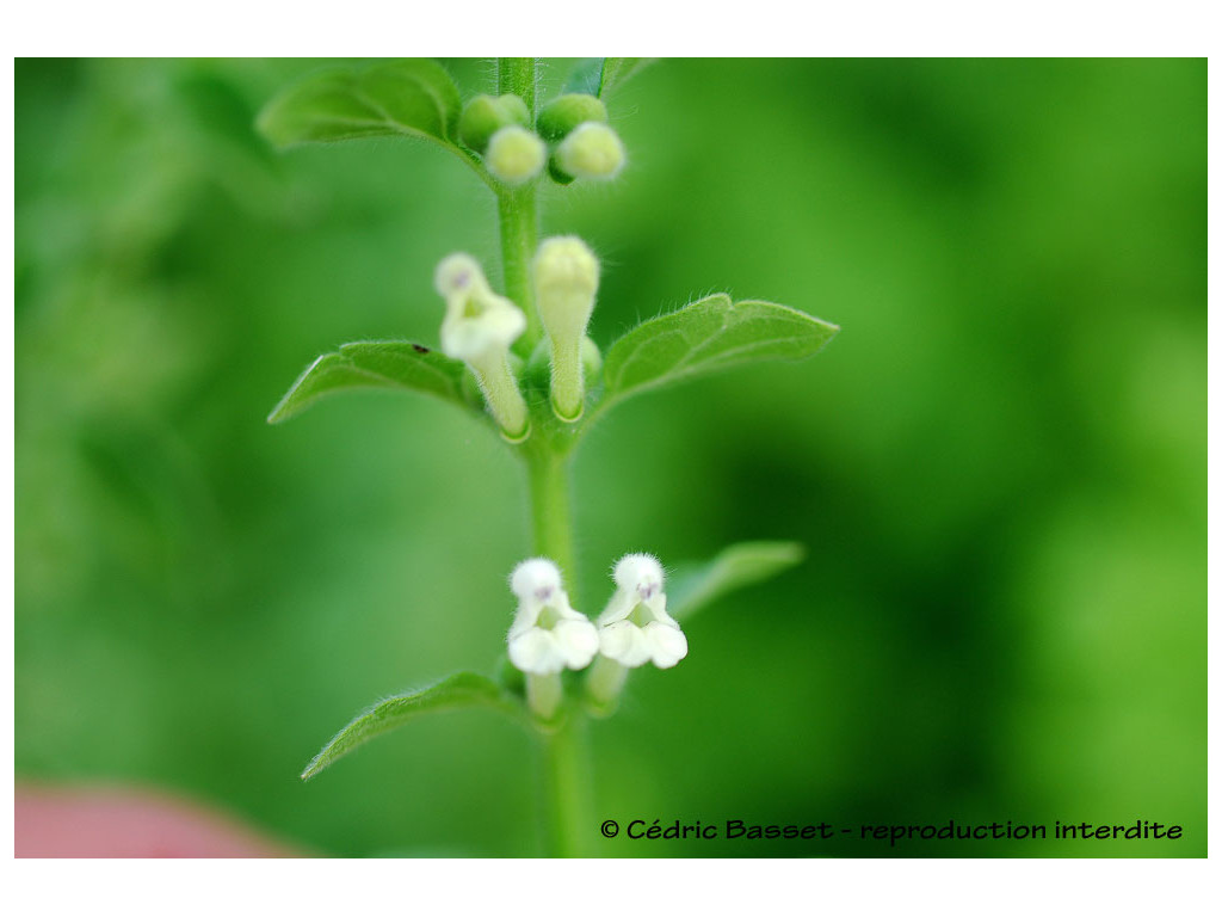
From where this photo was taken, how far away is the green leaf at pixel (x=708, y=343)?
(A) 12.5 cm
(B) 6.4 cm
=> A
Find the depth of the green plant stem at pixel (x=545, y=492).
(A) 26.5 cm
(B) 18.5 cm
(C) 12.9 cm
=> C
What depth would a depth sensor at the camera report for the spot at pixel (x=125, y=512)?
(A) 18.9 cm
(B) 134.9 cm
(C) 36.3 cm
(D) 70.0 cm
=> A
Find the depth of the spot at pixel (x=493, y=133).
(A) 38.3 cm
(B) 25.8 cm
(C) 11.7 cm
(D) 17.4 cm
=> C
